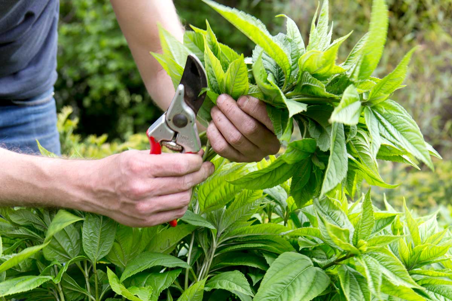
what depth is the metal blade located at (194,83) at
29.1in
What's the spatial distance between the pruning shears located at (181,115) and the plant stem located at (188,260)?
7.5in
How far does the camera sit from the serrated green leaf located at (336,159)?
26.1in
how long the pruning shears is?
8.0in
